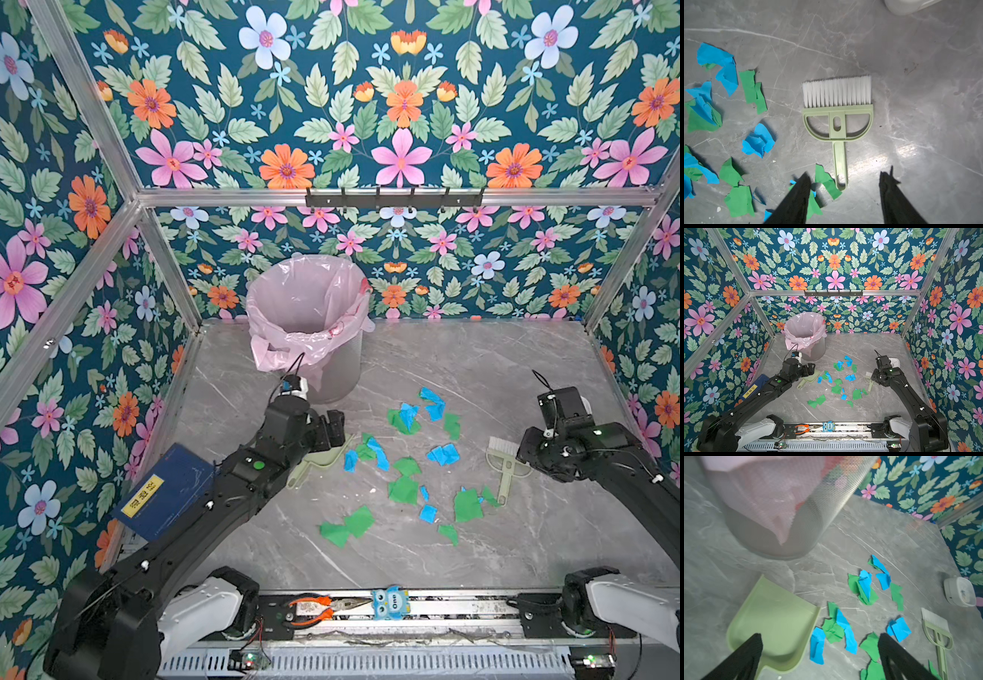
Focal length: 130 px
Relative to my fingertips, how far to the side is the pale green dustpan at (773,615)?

left: 3.3 inches

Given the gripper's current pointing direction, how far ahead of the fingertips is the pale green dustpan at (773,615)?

approximately 4.3 inches

